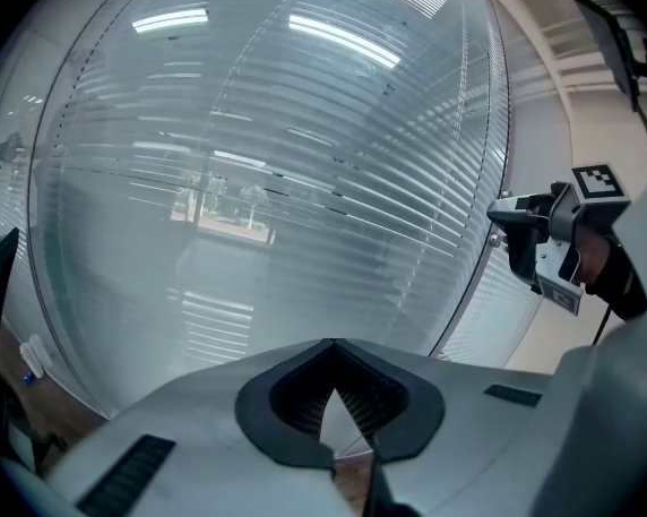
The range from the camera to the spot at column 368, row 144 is 8.1 inches.
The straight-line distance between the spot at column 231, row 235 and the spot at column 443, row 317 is 18.1 inches.
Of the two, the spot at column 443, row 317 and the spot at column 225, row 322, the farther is the spot at column 443, row 317.
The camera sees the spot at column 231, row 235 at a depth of 8.2 inches.
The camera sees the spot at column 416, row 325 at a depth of 12.9 inches.
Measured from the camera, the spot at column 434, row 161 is 9.0 inches away.
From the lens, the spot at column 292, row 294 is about 9.8 inches away.
